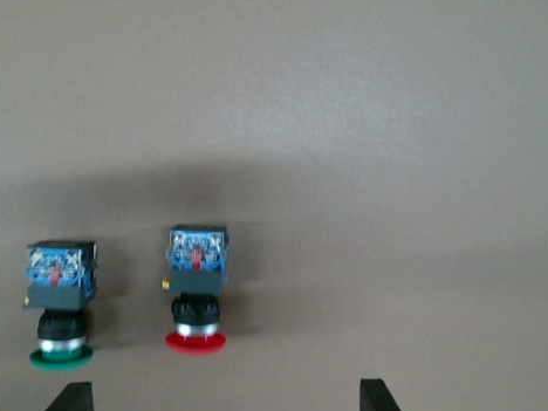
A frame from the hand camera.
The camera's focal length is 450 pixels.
[request] Is a red button visible?
[reply] yes
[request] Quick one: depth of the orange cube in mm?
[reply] I don't see any orange cube in this image.
